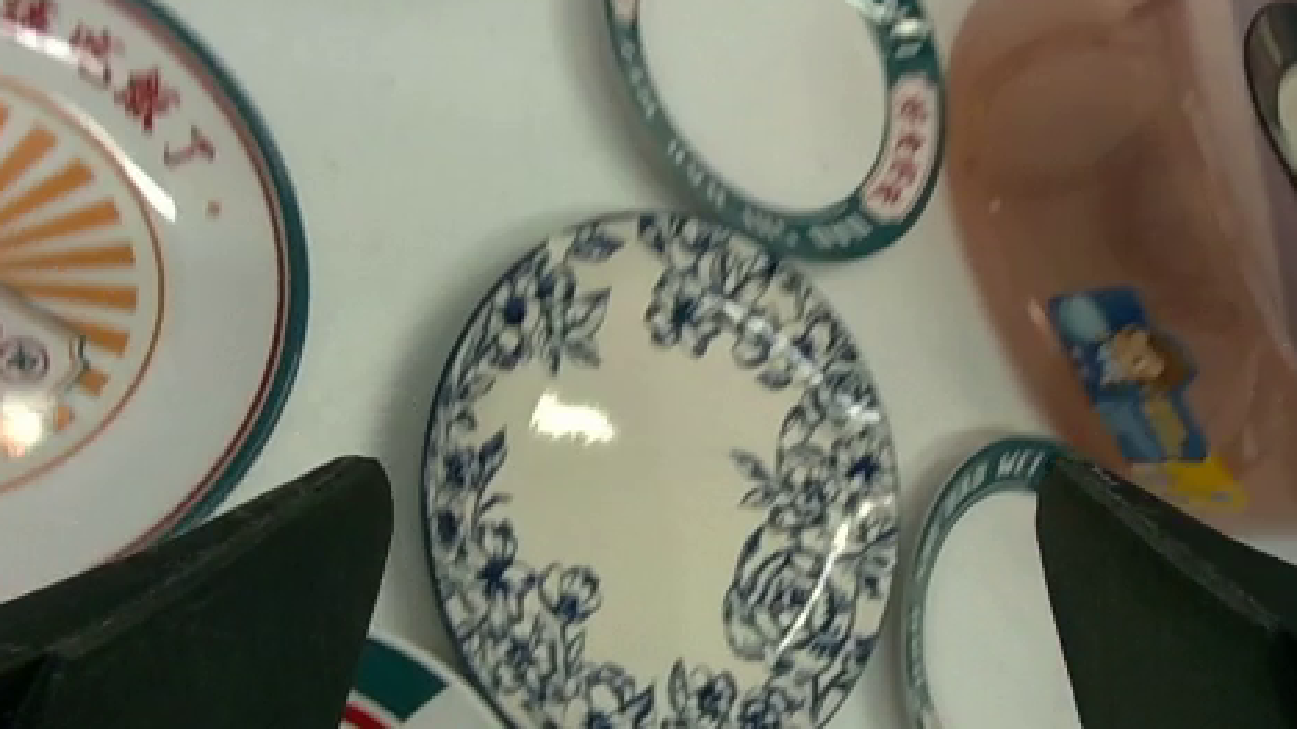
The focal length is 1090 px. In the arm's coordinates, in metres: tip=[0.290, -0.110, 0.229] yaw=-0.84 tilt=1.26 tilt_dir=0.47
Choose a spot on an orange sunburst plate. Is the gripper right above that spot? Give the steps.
Orange sunburst plate: pixel (26, 264)
Where the gripper would land: (253, 583)
Error right in the image ≈ -0.071 m
Error up in the image ≈ 0.084 m
Image right, in the arm's axes = (cos(yaw), sin(yaw)) = (cos(-0.84), sin(-0.84)) = (0.667, -0.745)
Image up, in the arm's axes = (-sin(yaw), cos(yaw)) = (0.745, 0.667)
Move = error right × image right + error up × image up = -0.071 × (0.667, -0.745) + 0.084 × (0.745, 0.667) = (0.015, 0.109) m
New position = tip + move = (0.290, -0.110) + (0.015, 0.109) = (0.305, -0.001) m
Distance to move = √(0.015² + 0.109²) = 0.110 m
Lined up (within 0.02 m)? 0.110 ≥ 0.02, so no
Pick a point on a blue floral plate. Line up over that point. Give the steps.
Blue floral plate: pixel (663, 486)
Where the gripper would land: (253, 583)
Error right in the image ≈ 0.146 m
Error up in the image ≈ 0.044 m
Image right, in the arm's axes = (cos(yaw), sin(yaw)) = (cos(-0.84), sin(-0.84)) = (0.667, -0.745)
Image up, in the arm's axes = (-sin(yaw), cos(yaw)) = (0.745, 0.667)
Move = error right × image right + error up × image up = 0.146 × (0.667, -0.745) + 0.044 × (0.745, 0.667) = (0.130, -0.079) m
New position = tip + move = (0.290, -0.110) + (0.130, -0.079) = (0.420, -0.189) m
Distance to move = √(0.130² + (-0.079)²) = 0.152 m
Lined up already (within 0.02 m)? 0.152 ≥ 0.02, so no
